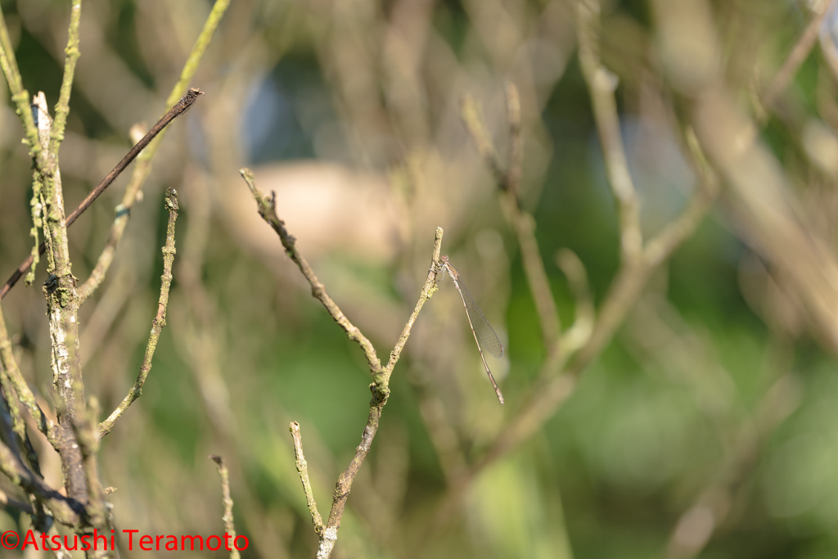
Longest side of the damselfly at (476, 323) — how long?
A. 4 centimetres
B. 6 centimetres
A. 4 centimetres

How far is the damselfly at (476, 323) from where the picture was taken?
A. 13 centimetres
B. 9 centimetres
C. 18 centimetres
C. 18 centimetres

